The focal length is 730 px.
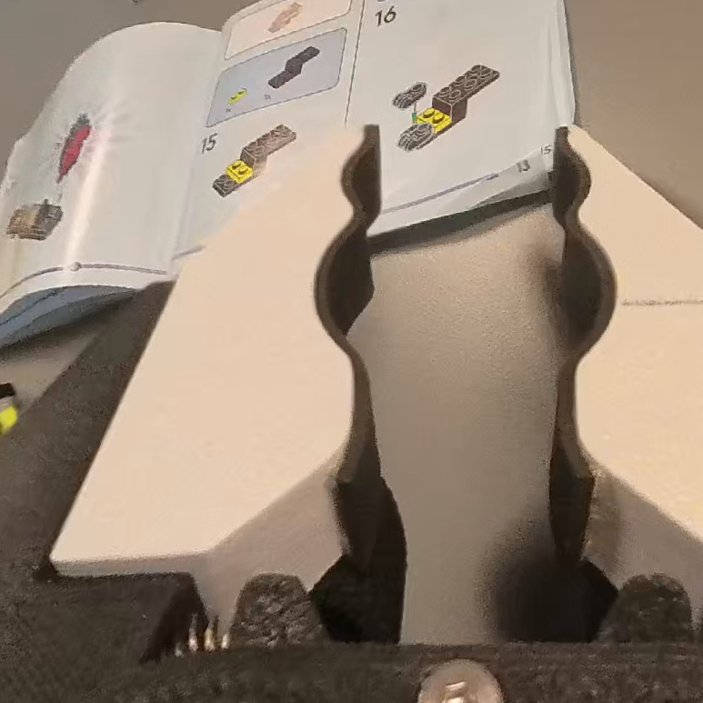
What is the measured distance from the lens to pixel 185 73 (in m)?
0.26

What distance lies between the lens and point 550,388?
148mm

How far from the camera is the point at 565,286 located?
0.11 m

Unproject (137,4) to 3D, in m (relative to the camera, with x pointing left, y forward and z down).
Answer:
(0.095, 0.317, -0.154)

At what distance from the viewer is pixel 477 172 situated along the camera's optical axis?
164 mm

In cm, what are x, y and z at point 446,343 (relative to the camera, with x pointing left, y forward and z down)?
(-2.2, 16.7, -0.3)

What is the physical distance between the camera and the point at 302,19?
0.748ft

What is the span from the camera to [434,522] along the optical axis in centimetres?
15.9

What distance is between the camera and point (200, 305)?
3.79 inches

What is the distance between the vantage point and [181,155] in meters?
0.25

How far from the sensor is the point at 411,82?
190 millimetres
